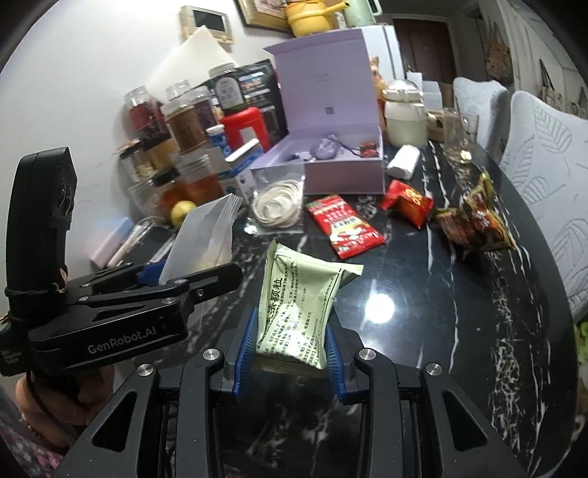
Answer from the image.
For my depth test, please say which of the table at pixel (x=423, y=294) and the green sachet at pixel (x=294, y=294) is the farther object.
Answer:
table
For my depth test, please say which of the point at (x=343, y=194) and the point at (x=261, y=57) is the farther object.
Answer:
point at (x=261, y=57)
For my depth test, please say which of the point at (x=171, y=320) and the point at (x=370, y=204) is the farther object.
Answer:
point at (x=370, y=204)
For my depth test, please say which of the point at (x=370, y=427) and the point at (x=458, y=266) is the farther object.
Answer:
point at (x=458, y=266)
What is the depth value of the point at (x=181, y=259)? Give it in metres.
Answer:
0.140
